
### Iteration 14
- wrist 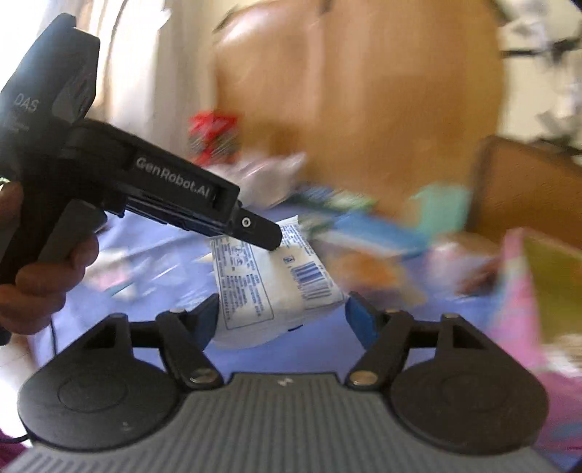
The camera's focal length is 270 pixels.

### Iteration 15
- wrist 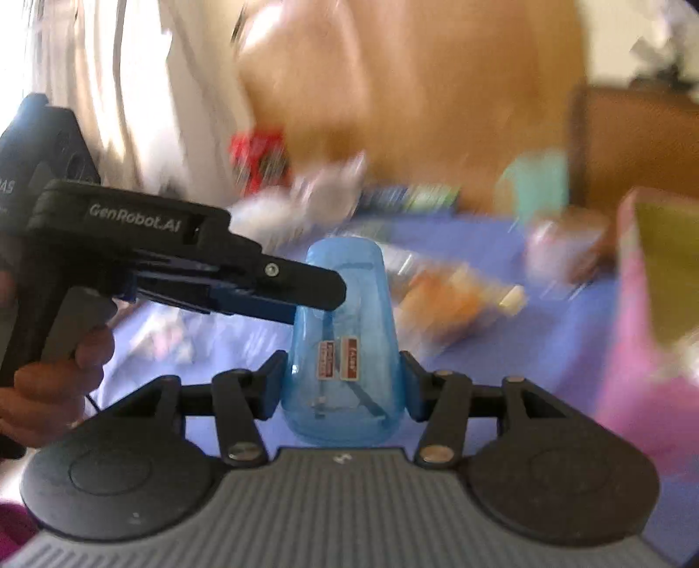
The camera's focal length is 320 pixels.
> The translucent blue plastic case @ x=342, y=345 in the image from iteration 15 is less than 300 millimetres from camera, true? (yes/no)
yes
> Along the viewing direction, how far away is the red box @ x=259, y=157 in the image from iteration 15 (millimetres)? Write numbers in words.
five hundred eighty-two millimetres
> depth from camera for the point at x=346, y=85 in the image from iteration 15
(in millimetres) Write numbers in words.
five hundred eighty-four millimetres
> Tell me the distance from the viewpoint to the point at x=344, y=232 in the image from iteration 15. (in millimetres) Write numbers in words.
five hundred thirty-two millimetres
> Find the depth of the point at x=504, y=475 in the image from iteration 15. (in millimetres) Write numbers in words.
forty-seven millimetres
